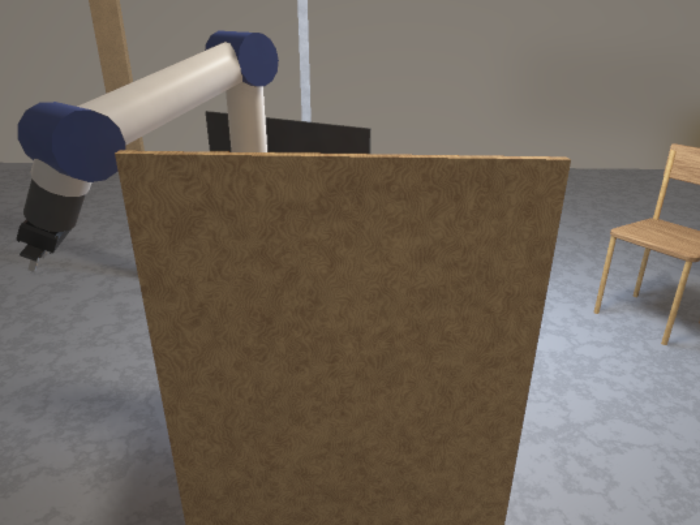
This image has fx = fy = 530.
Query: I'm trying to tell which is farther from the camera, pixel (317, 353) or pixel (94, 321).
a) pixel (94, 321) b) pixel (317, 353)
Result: a
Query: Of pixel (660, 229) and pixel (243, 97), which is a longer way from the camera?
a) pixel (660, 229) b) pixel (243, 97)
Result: a
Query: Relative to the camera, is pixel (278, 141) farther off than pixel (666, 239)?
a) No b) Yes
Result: a
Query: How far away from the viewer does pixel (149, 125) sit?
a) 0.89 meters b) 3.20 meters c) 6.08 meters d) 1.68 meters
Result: a
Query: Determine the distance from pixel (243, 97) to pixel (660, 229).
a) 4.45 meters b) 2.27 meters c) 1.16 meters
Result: b
